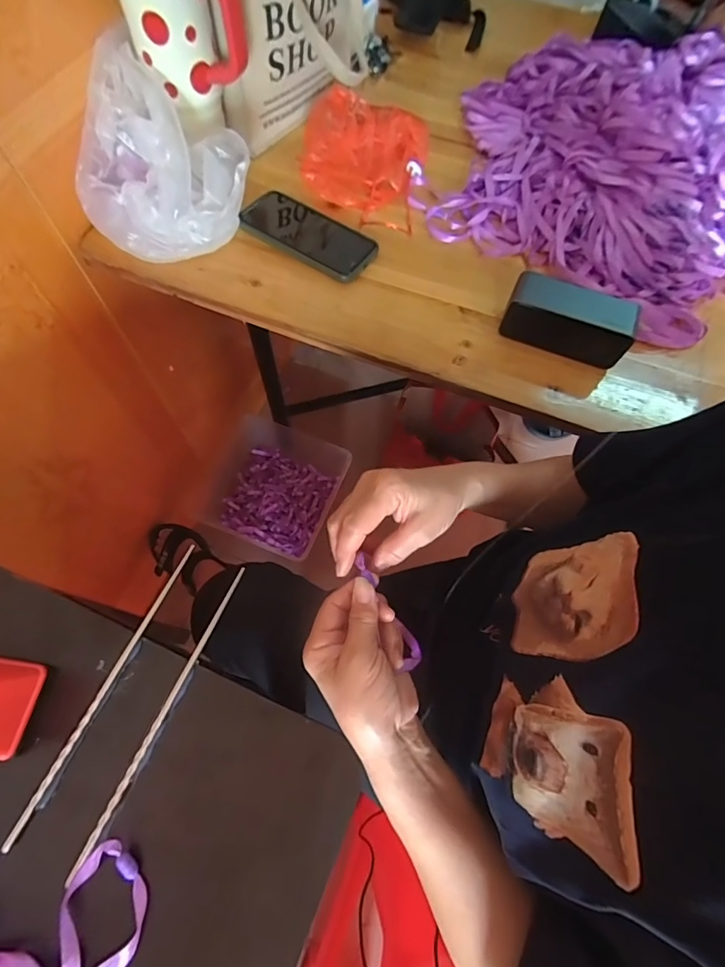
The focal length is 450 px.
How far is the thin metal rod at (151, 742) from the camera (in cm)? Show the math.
Opposite edges: (242, 569), (66, 888)
Real span ≈ 26.8 cm
Apparent span = √((242 − 66)² + (888 − 569)²) = 364 px
Distance from the camera = focal length × real span / apparent span = 450 × 26.8 / 364 = 33.1 cm
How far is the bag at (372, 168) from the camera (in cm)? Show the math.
Opposite edges: (388, 106), (361, 225)
Real span ≈ 15.7 cm
Apparent span = √((388 − 361)² + (225 − 106)²) = 122 px
Distance from the camera = focal length × real span / apparent span = 450 × 15.7 / 122 = 57.9 cm
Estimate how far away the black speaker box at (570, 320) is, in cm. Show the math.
Opposite edges: (509, 302), (634, 340)
Real span ≈ 14.0 cm
Apparent span = √((634 − 509)² + (340 − 302)²) = 131 px
Distance from the camera = focal length × real span / apparent span = 450 × 14.0 / 131 = 48.1 cm
